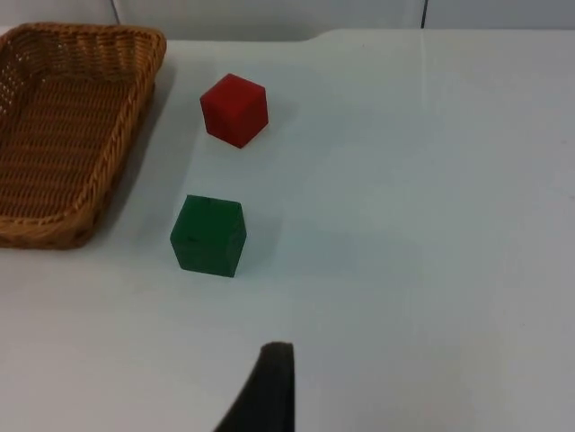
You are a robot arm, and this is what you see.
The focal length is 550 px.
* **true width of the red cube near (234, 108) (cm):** 8
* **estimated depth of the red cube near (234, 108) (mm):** 551
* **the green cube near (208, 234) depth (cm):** 45
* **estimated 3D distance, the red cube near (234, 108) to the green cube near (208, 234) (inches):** 6
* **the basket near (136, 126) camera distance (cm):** 56
